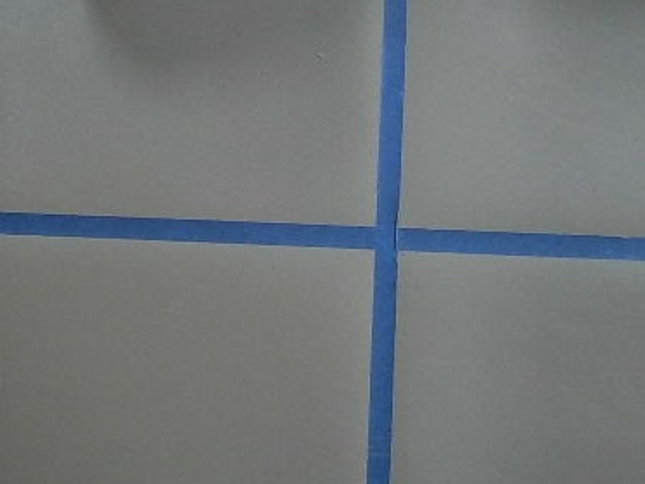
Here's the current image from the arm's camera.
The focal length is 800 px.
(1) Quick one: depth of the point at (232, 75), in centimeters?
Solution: 34.6
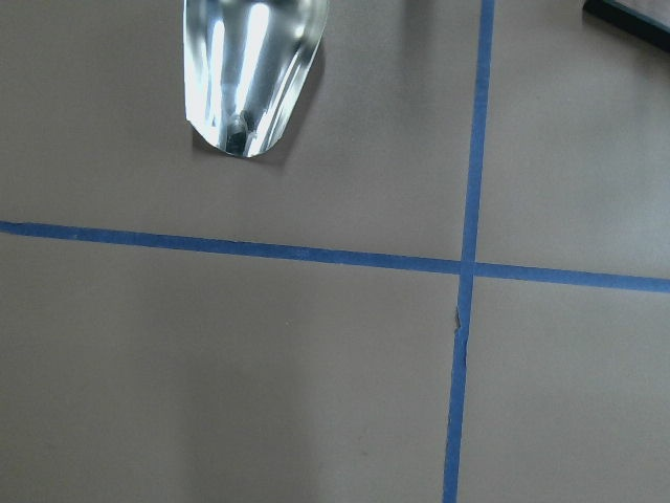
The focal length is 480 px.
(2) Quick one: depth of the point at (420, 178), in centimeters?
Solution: 35.5
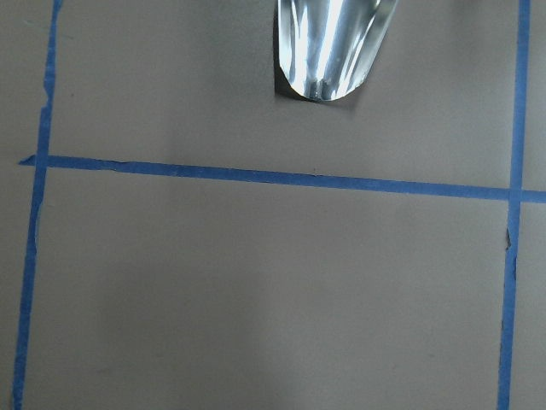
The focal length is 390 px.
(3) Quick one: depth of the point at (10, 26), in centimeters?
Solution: 33.5
